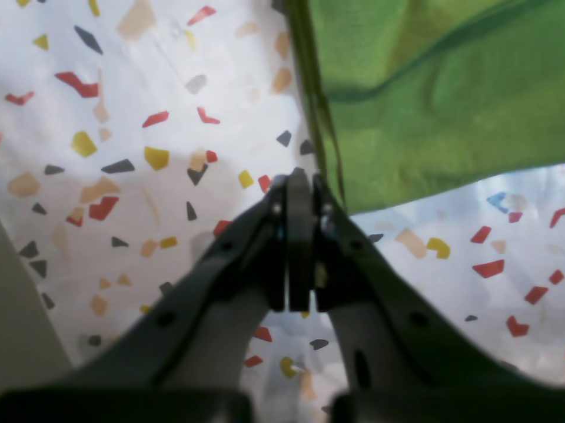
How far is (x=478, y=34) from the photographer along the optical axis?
0.124 metres

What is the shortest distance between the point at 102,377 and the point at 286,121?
124 millimetres

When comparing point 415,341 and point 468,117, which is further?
point 468,117

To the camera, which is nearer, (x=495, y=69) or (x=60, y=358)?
(x=495, y=69)

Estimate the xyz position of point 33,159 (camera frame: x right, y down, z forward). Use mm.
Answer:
(-124, -26, 163)

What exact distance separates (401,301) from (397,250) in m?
0.096

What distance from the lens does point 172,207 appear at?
0.166 meters

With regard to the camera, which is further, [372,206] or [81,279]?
[81,279]

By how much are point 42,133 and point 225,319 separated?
148 millimetres

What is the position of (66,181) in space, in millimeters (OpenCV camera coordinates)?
(-109, -15, 166)

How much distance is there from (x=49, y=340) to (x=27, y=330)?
0.55 inches

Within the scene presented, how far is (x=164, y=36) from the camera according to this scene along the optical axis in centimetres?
14.8

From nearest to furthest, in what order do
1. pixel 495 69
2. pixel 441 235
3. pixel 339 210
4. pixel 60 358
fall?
1. pixel 339 210
2. pixel 495 69
3. pixel 441 235
4. pixel 60 358

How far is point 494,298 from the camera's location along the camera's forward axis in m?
0.156

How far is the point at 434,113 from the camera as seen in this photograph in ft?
0.443

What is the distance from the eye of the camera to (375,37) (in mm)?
119

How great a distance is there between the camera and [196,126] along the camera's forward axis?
15.6 centimetres

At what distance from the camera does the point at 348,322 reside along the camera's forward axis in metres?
0.088

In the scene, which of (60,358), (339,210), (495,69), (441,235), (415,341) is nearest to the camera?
(415,341)

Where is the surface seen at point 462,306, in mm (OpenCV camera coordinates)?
(93, 49, 160)

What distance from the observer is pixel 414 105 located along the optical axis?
0.135 metres

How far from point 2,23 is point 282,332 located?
20.3cm

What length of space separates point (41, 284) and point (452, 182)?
0.214 metres
